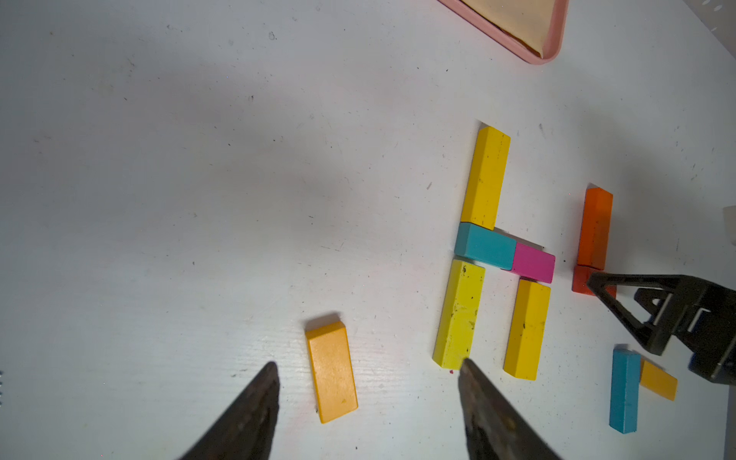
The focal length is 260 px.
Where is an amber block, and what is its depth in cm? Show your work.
Pixel: (331, 372)
Edge pixels: (313, 375), (351, 368)
Span in pixels = sqrt((351 - 313)**2 + (375 - 368)**2) = 39 px
Actual span ~ 2.8 cm
Depth = focal length * actual span / span in pixels = 260 * 2.8 / 39 = 18.7 cm
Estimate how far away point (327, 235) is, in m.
0.201
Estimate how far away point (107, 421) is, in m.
0.153
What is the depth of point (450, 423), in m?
0.239
